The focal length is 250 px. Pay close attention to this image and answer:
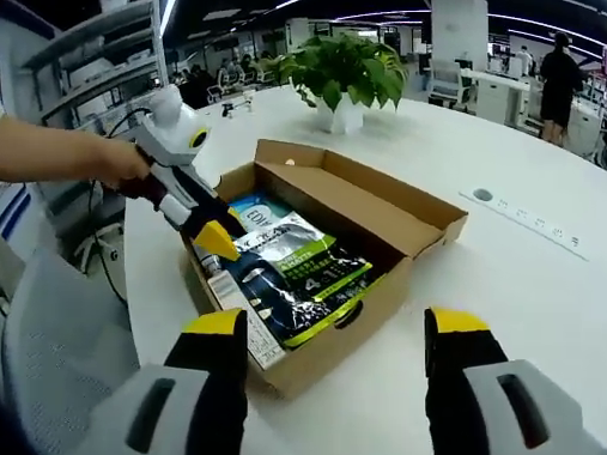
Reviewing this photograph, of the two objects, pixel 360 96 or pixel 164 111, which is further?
pixel 360 96

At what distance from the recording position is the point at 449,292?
0.258m

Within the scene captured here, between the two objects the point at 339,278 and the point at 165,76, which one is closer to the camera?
the point at 339,278

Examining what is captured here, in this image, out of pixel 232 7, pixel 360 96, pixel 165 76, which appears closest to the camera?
pixel 360 96

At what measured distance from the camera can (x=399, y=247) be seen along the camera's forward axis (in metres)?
0.218

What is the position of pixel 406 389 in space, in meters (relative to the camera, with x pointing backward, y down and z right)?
(-0.187, 0.156, 0.089)

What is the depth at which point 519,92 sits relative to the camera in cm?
183.5

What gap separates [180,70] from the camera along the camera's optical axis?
4.847 m

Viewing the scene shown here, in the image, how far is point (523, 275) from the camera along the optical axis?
0.784 feet

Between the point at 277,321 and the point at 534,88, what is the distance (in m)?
3.120

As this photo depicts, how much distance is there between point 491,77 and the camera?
1937 mm

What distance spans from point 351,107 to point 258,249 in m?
0.543

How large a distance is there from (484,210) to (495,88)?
2.805 metres

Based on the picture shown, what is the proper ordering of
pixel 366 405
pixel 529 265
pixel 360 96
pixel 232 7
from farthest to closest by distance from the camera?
pixel 232 7, pixel 360 96, pixel 529 265, pixel 366 405

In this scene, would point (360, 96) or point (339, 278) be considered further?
point (360, 96)

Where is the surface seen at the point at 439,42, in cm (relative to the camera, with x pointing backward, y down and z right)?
(-365.6, -387.5, 279.0)

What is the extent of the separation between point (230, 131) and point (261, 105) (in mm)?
388

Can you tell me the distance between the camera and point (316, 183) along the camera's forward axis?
381mm

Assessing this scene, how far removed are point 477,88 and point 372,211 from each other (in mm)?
3137

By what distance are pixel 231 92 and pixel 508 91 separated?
4.974m

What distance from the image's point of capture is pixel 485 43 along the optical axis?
302.1 centimetres

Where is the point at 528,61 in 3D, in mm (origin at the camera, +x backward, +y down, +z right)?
(-2713, -3335, 4566)

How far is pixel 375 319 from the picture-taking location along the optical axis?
216mm
